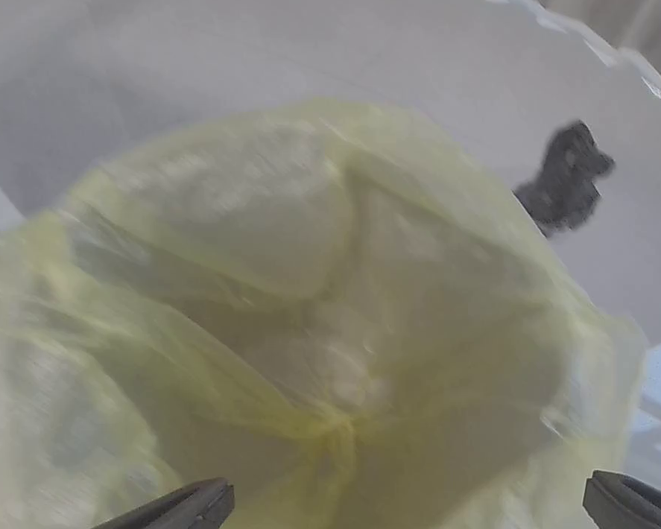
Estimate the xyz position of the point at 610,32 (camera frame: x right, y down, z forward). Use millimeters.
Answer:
(710, -640, 767)

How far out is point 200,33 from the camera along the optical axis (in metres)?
0.609

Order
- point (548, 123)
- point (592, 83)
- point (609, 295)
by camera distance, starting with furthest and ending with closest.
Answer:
1. point (592, 83)
2. point (548, 123)
3. point (609, 295)

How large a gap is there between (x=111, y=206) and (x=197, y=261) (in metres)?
0.049

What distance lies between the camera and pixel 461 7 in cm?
77.5

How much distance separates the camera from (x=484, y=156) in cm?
53.6

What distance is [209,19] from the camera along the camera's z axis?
2.072 ft

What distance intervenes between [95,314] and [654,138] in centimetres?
100.7

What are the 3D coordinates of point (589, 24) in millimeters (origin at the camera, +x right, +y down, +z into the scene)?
(665, -668, 796)

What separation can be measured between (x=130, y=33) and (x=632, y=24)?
1136 mm

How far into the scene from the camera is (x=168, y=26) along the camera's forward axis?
0.614 metres

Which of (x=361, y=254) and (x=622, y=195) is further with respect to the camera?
(x=622, y=195)

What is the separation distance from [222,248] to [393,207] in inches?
3.27

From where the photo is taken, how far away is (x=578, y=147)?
325 mm

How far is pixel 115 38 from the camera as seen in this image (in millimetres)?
592

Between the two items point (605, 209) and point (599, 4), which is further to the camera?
point (599, 4)

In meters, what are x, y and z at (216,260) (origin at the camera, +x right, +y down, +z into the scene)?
(-0.055, -0.002, 0.186)

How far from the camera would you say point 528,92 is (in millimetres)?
639

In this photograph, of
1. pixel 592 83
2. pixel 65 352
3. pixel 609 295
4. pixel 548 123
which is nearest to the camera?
pixel 65 352

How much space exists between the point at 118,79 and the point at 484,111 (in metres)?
0.581

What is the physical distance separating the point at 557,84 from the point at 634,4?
0.396m

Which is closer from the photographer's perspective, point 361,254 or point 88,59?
point 361,254

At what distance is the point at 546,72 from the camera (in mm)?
693
